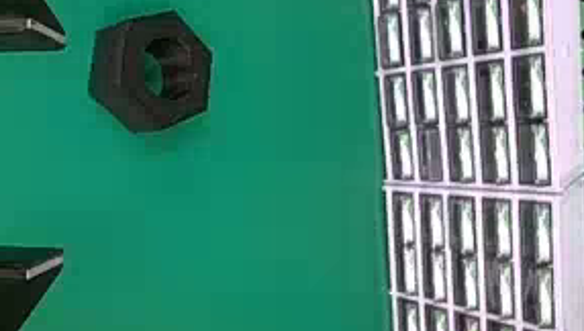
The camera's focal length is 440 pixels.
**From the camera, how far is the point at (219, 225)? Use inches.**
Approximately 17.5 inches

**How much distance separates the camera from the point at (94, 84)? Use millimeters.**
Approximately 330 millimeters

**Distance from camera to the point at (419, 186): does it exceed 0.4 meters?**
Yep

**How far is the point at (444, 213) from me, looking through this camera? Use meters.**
Approximately 0.616 meters

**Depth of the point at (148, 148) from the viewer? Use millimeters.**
Approximately 381 millimeters

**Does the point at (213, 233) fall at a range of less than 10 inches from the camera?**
Nope

